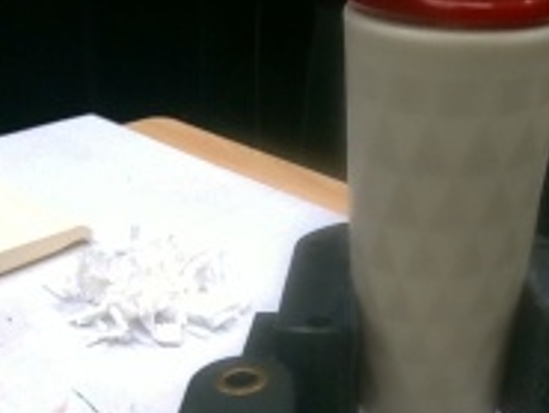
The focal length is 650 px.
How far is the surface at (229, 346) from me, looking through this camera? The surface at (229, 346) is at a depth of 40.0 cm.
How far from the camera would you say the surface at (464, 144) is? From the viewpoint of this photo, the surface at (464, 144) is 7.1 cm away.
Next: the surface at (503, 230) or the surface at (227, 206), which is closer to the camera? Looking at the surface at (503, 230) and the surface at (227, 206), the camera sits closer to the surface at (503, 230).
